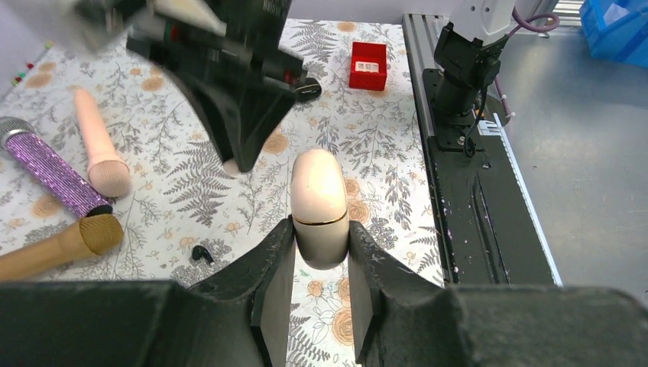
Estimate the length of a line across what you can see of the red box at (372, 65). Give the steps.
True span: about 6.7 cm
Opposite edges: (350, 64), (386, 67)
Span in the image = sqrt((386 - 350)^2 + (67 - 64)^2) = 36 px
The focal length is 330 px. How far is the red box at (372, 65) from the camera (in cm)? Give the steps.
Depth = focal length * true span / span in the image = 330 * 6.7 / 36 = 61.4 cm
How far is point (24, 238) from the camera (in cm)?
41.0
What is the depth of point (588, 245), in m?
0.426
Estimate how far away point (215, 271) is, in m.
0.395
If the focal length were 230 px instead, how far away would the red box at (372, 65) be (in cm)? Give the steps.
Depth = focal length * true span / span in the image = 230 * 6.7 / 36 = 42.8 cm
